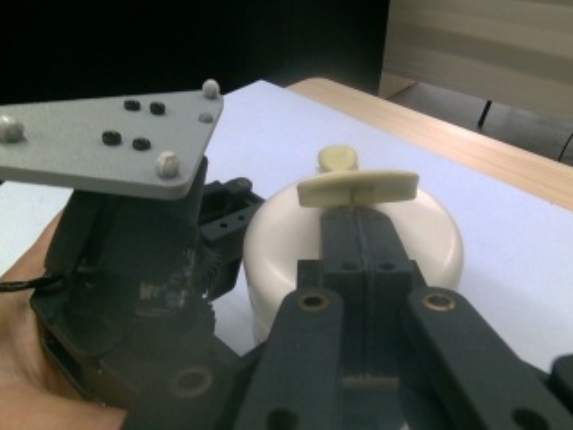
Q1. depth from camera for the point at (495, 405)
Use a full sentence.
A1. The distance between the lens and the point at (495, 405) is 4.5 cm.

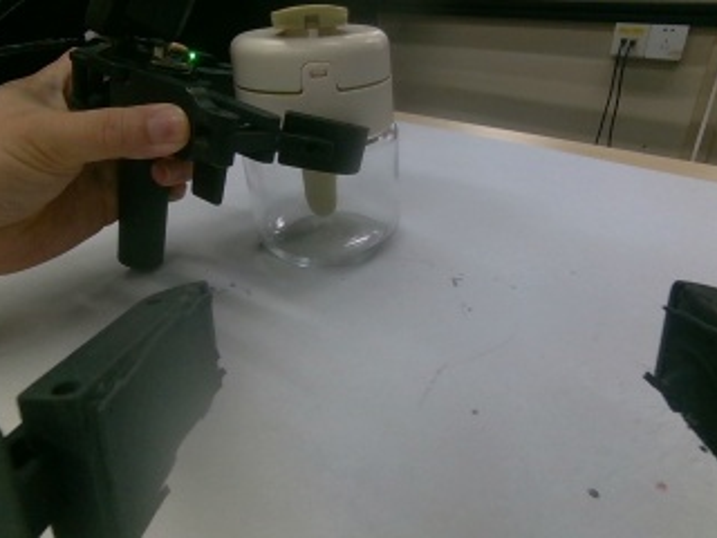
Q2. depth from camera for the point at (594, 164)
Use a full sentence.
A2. The distance between the lens and the point at (594, 164) is 37.6 cm.

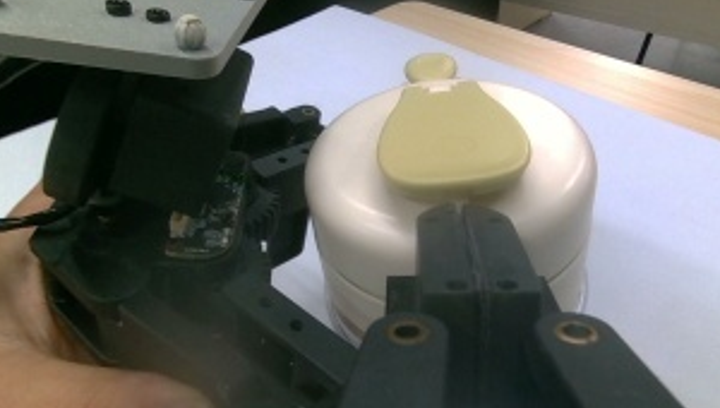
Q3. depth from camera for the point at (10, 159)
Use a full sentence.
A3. The distance between the lens and the point at (10, 159) is 40.1 cm.

